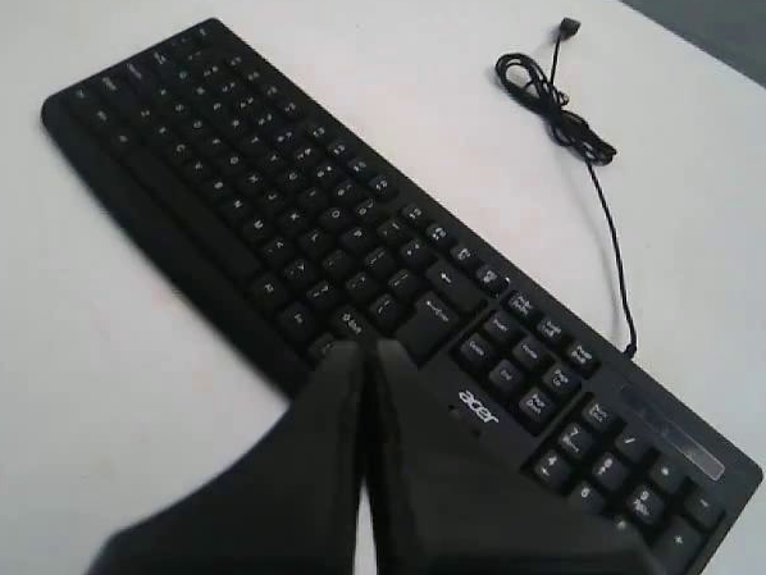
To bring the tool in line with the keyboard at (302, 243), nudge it left.
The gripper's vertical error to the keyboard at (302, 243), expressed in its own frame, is 2 in down.
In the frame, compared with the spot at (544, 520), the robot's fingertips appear higher.
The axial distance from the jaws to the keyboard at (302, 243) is 9 in.
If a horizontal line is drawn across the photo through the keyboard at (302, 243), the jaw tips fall below it.
